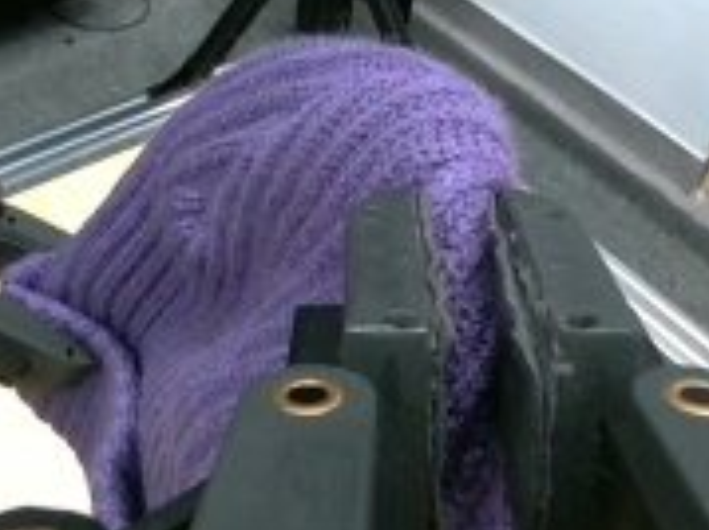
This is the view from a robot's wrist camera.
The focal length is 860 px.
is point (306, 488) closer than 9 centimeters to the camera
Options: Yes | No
Yes
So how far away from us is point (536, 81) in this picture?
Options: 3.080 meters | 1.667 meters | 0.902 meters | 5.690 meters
1.667 meters
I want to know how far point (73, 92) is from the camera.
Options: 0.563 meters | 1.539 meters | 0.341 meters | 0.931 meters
1.539 meters
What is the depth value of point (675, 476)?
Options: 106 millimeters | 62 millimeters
62 millimeters
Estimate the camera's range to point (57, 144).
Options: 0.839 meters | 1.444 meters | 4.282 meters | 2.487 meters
1.444 meters
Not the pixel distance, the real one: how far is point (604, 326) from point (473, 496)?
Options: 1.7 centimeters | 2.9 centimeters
2.9 centimeters
